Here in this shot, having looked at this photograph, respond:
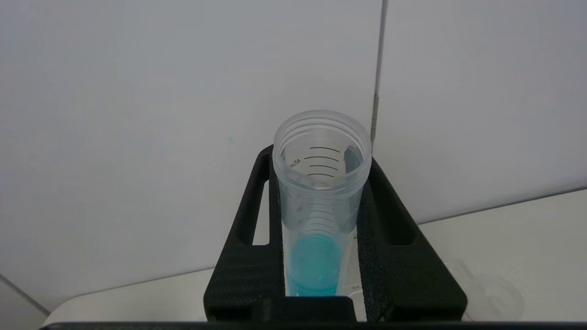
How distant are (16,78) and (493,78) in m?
0.388

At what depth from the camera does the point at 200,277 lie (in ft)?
1.182

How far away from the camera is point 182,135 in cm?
24.9

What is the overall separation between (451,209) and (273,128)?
28.5 centimetres

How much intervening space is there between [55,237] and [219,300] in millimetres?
318

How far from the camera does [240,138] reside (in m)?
0.262

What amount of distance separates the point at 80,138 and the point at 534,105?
0.436 m

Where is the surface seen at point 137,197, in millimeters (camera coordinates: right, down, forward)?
(-146, 33, 280)

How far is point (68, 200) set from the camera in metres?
0.267

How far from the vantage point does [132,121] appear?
0.764ft

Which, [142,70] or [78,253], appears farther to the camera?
[78,253]

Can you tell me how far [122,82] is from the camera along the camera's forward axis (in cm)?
21.4

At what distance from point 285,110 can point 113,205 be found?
0.186 meters

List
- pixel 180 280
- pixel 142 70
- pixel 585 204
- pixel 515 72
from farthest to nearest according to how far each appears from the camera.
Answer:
1. pixel 585 204
2. pixel 180 280
3. pixel 515 72
4. pixel 142 70

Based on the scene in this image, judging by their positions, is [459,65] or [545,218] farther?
[545,218]

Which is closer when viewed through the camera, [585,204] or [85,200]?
[85,200]

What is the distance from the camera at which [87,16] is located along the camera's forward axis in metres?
0.186

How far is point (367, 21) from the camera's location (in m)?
0.222

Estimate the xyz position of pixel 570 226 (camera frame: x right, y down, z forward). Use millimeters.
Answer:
(357, 81, 373)

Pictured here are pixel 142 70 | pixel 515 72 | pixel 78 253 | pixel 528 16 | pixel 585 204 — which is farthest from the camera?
pixel 585 204

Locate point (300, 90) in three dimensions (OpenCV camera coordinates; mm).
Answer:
(8, -60, 245)

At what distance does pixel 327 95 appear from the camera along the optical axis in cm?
25.3

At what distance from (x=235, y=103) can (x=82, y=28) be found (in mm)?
111
